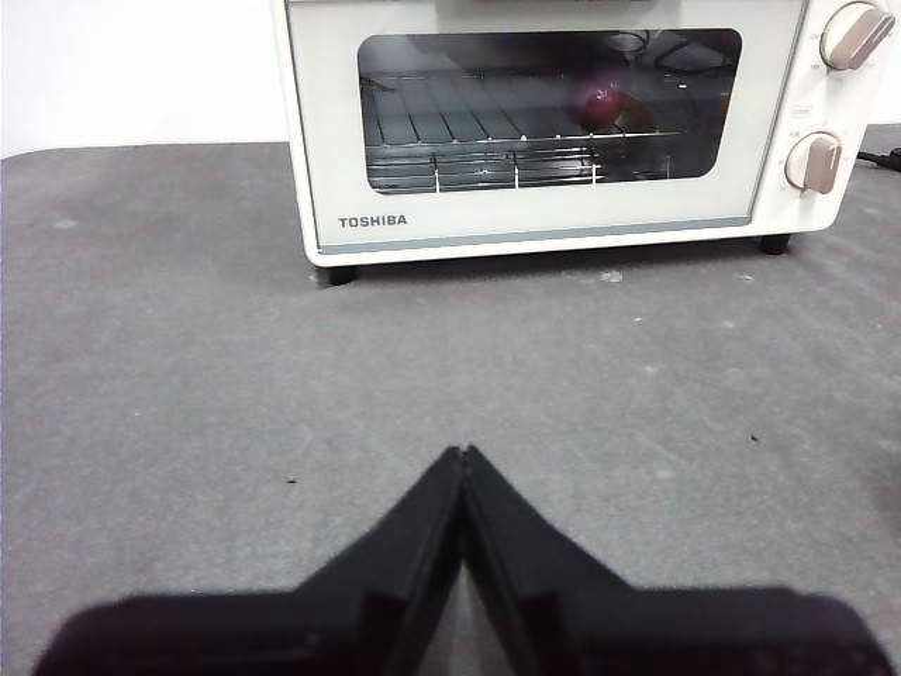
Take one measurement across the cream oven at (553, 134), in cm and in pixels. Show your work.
True size ≈ 34.8 cm
Endpoints: (290, 134), (862, 134)
Apparent size = 862 − 290 = 572 px
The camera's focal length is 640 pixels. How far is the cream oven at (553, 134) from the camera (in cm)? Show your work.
Depth = focal length × true size ÷ apparent size = 640 × 34.8 ÷ 572 = 38.9 cm
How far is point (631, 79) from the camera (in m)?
0.373
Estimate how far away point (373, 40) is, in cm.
33.6
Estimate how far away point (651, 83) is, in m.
0.376
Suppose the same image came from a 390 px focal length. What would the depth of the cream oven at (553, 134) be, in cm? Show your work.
Depth = focal length × true size ÷ apparent size = 390 × 34.8 ÷ 572 = 23.7 cm
